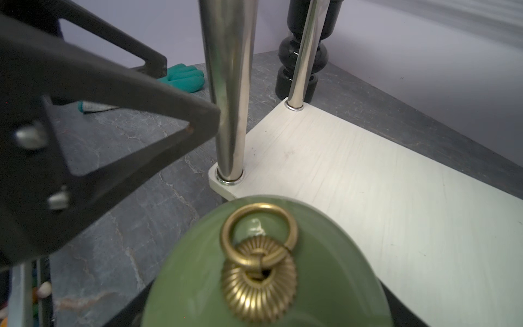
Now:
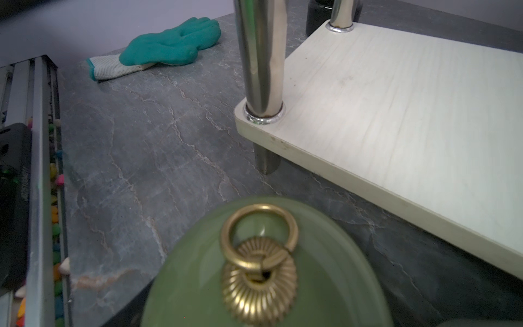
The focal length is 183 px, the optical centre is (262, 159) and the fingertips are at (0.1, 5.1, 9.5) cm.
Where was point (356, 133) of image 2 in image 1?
[289, 196]
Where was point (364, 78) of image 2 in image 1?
[301, 153]
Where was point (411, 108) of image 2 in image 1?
[325, 181]
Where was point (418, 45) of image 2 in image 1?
[342, 131]
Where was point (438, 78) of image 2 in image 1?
[347, 160]
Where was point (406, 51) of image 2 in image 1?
[333, 135]
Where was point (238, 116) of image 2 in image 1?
[211, 178]
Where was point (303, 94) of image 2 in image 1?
[259, 162]
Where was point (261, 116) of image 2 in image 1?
[226, 180]
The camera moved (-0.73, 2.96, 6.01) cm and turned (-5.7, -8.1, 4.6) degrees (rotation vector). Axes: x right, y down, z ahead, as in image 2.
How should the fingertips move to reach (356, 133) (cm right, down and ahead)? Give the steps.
Match in image 1: (289, 196)
Lens distortion: small, but non-square pixels can throw off triangulation
Depth by eye ≈ 11.6 cm
Right of the camera ≈ 6.0 cm
Down from the camera ≈ -1.5 cm
Offset = (right, down, depth) - fingertips = (6.0, -1.5, 11.6) - (0.1, 5.1, 9.5) = (5.9, -6.6, 2.1) cm
Is that point where the fingertips would close? no
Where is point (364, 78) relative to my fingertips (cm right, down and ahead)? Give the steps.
Match in image 1: (301, 153)
Lens distortion: small, but non-square pixels can throw off triangulation
Depth by eye ≈ 14.9 cm
Right of the camera ≈ 8.3 cm
Down from the camera ≈ -6.1 cm
Offset = (right, down, depth) - fingertips = (8.3, -6.1, 14.9) - (0.1, 5.1, 9.5) = (8.2, -11.2, 5.4) cm
Is that point where the fingertips would close? no
